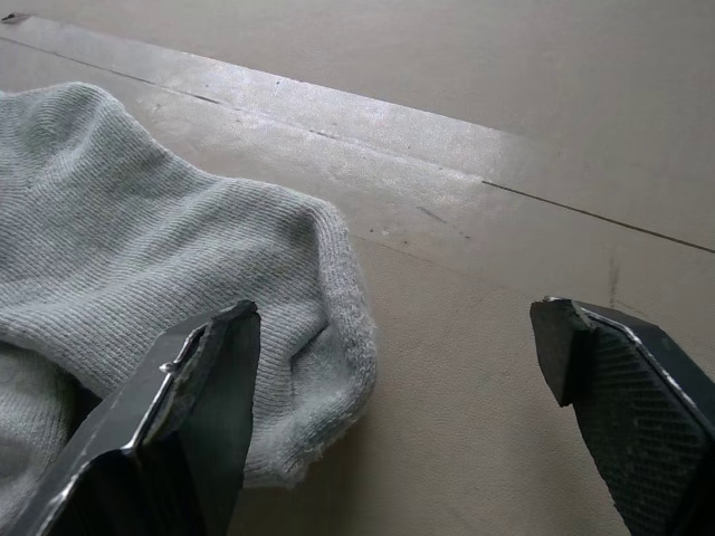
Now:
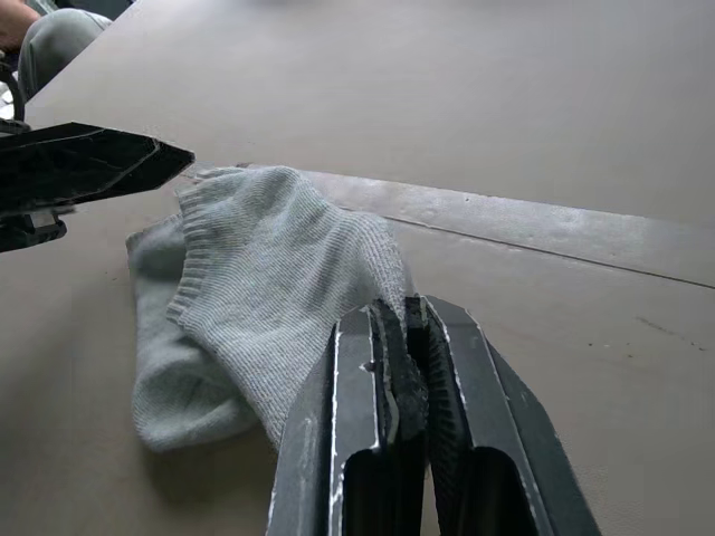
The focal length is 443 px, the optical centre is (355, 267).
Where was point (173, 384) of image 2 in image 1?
out of view
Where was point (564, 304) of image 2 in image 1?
[354, 191]
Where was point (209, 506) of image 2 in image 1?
out of view
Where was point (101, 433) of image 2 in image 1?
out of view
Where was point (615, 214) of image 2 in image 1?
[418, 110]
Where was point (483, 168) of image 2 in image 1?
[300, 52]
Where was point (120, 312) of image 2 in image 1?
out of view
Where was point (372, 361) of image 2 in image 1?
on the gripper
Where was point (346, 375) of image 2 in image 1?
on the gripper
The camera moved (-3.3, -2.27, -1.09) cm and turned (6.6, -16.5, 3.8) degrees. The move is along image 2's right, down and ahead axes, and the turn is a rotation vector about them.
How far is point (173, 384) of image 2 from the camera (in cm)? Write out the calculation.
In image 1: out of view, so can't triangulate
Depth by eye ≈ 15.9 cm
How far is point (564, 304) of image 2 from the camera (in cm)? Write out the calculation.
In image 1: (354, 191)
Lens distortion: small
With the camera's turn undone = (354, 191) rotated by (-6.6, 16.5, -3.8) degrees = (481, 237)
Parallax in x = 481 - 564 = -83 px
Pixels from centre = 481 - 355 = 126 px
Depth = (focal length × move right - pixels from centre × move ahead) / parallax = (443 × (-3.3) - 126 × (-1.09)) / (-83) = (-1461.9 - (-137.34)) / (-83) = -1324.56 / (-83) = 16.0 cm
